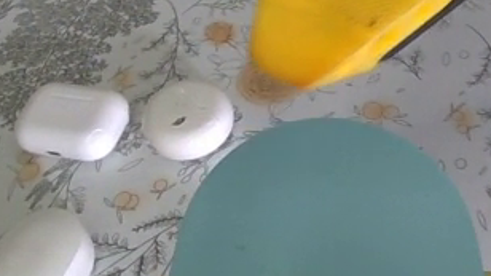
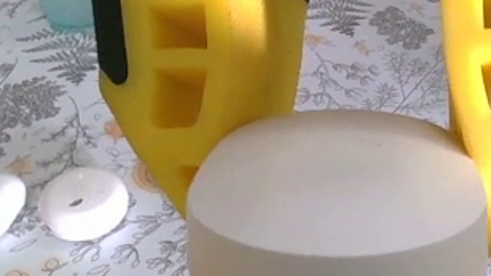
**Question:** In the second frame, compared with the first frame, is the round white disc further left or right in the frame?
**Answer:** Left

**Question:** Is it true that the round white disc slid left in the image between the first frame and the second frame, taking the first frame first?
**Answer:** Yes

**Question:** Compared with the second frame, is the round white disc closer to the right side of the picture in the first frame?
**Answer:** Yes

